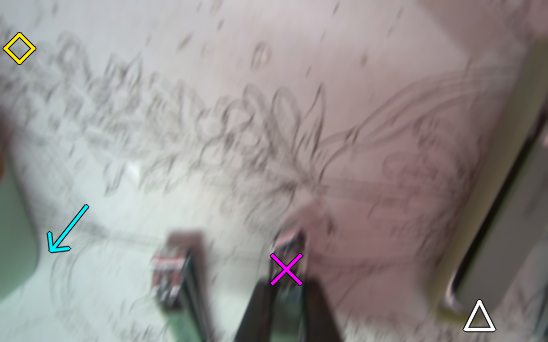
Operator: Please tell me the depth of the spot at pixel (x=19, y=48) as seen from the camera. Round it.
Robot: around 9 cm
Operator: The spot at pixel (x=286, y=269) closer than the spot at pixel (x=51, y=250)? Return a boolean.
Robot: true
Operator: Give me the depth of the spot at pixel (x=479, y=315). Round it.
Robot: around 9 cm
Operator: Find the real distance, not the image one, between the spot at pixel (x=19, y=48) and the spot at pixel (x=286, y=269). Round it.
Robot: around 11 cm
